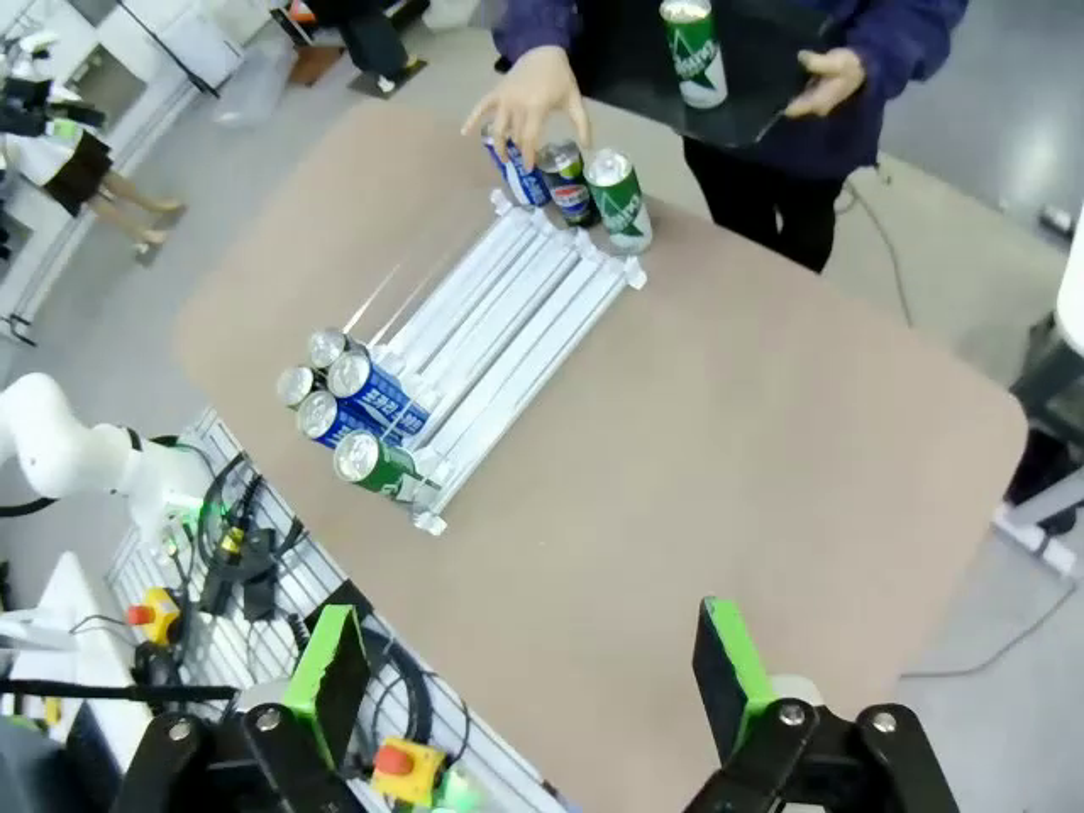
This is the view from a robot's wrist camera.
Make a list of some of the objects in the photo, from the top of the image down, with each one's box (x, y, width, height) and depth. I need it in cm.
clear plastic bin: [213, 39, 83, 88], 274.8 cm
blue beverage can: [481, 124, 69, 83], 74.7 cm
white can rack: [364, 190, 283, 345], 73.6 cm
blue beverage can: [327, 347, 103, 88], 60.7 cm
blue beverage can: [296, 391, 73, 58], 60.2 cm

